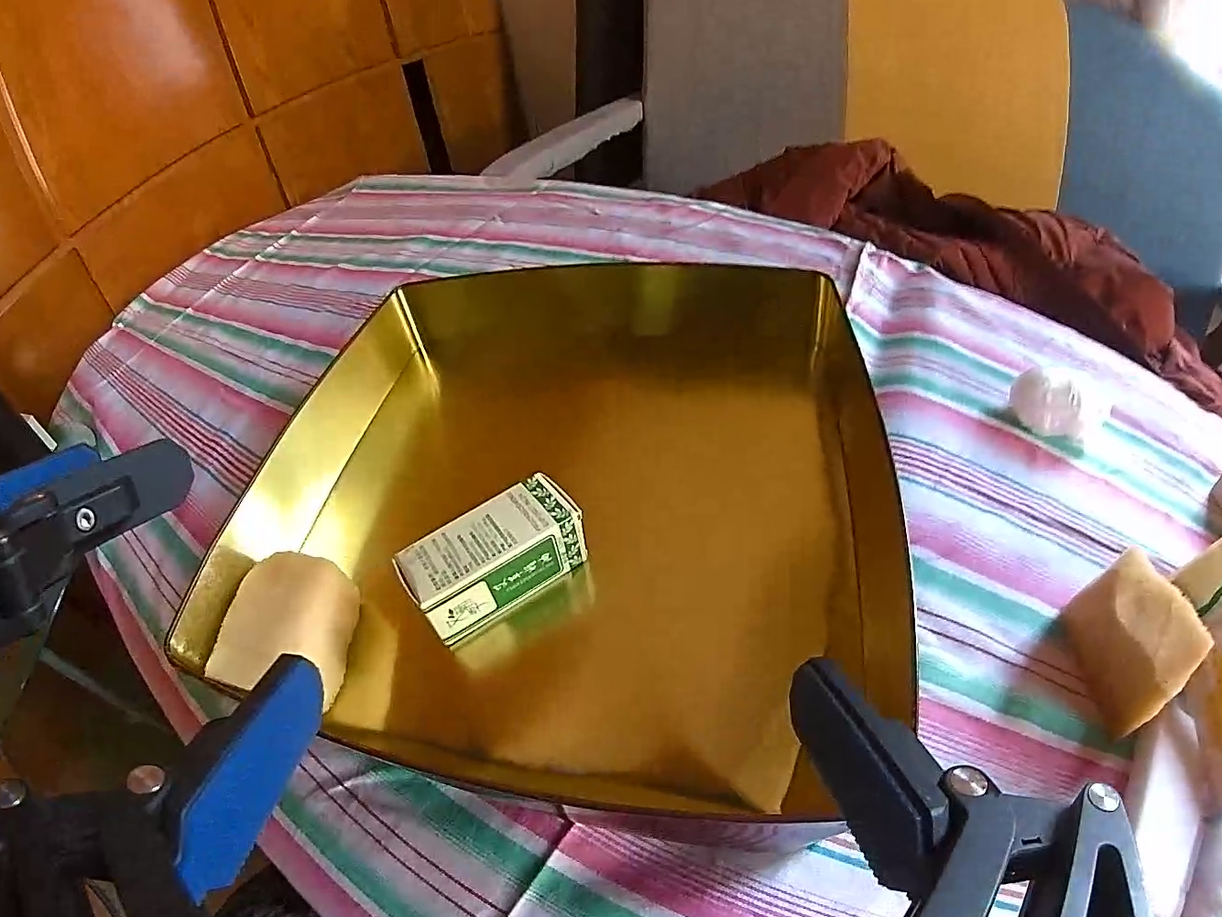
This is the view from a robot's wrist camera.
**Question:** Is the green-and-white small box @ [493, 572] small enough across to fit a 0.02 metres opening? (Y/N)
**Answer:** N

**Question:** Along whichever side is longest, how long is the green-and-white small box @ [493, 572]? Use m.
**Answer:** 0.072 metres

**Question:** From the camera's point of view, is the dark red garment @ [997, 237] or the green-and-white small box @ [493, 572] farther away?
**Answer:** the dark red garment

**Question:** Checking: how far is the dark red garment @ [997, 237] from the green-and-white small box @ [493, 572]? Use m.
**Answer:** 0.559 metres

